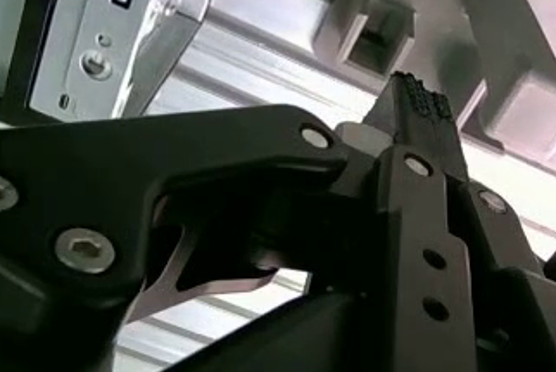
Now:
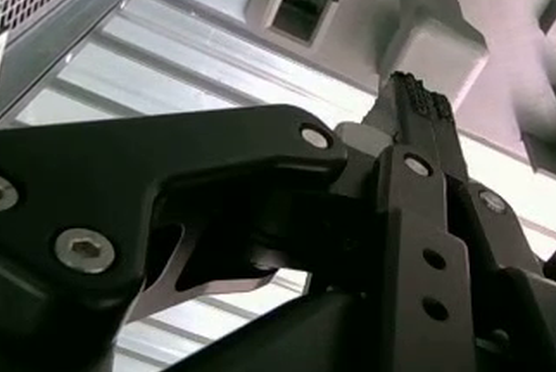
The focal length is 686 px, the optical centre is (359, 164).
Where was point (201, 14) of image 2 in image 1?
[270, 45]
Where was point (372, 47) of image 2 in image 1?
[438, 78]
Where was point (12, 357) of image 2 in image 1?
on the gripper
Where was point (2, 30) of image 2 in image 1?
[130, 82]
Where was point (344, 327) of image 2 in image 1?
on the gripper
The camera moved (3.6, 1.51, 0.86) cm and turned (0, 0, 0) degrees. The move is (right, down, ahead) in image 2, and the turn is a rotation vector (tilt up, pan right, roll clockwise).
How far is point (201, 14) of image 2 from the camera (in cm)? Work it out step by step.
Match in image 1: (270, 45)
Lens distortion: small
With the camera's turn undone = (270, 45) rotated by (0, 0, 0) degrees = (270, 45)
Shift in x = 270 - 201 = 69 px
Pixels from centre = 270 - 359 = -89 px
Depth = (focal length * move right - pixels from centre * move ahead) / shift = (686 * 3.6 - (-89) * 0.86) / 69 = (2469.6 - (-76.54)) / 69 = 2546.14 / 69 = 36.9 cm
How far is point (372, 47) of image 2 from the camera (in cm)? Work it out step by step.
Match in image 1: (438, 78)
Lens distortion: small
With the camera's turn undone = (438, 78) rotated by (0, 0, 0) degrees = (438, 78)
Shift in x = 438 - 372 = 66 px
Pixels from centre = 438 - 359 = 79 px
Depth = (focal length * move right - pixels from centre * move ahead) / shift = (686 * 3.6 - 79 * 0.86) / 66 = (2469.6 - 67.94) / 66 = 2401.66 / 66 = 36.4 cm
